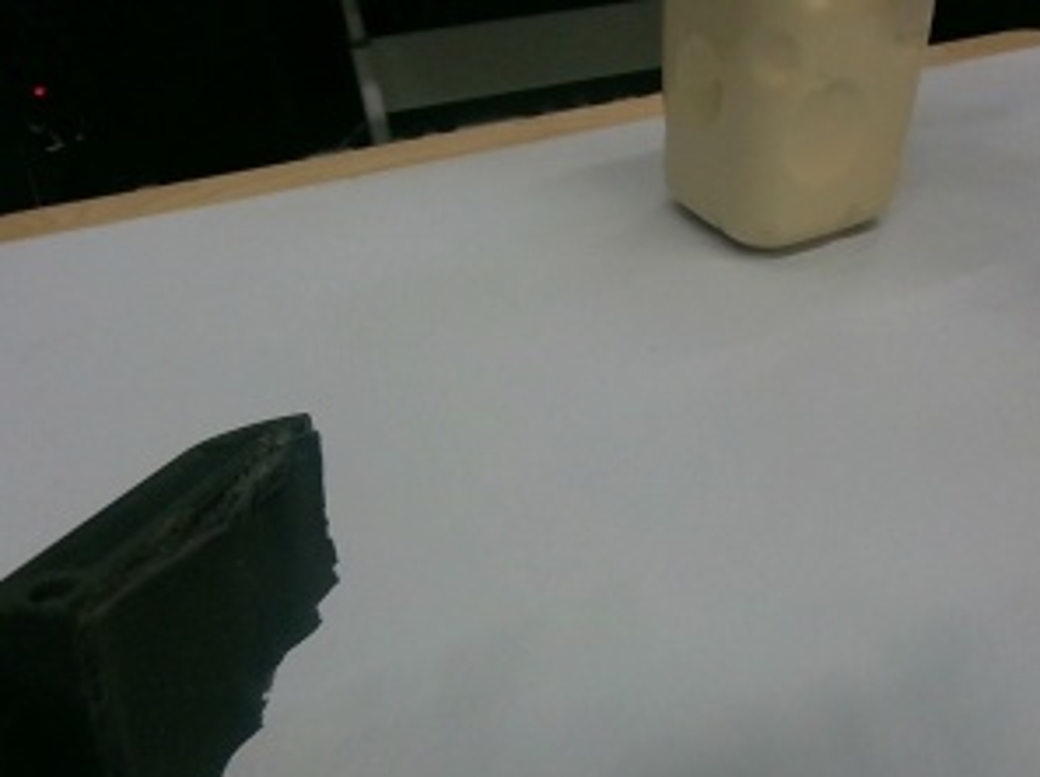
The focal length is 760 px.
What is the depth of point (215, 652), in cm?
6.7
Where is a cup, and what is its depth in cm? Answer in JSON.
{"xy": [796, 113], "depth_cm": 27.1}
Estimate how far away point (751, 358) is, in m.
0.258
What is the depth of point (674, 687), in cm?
16.6
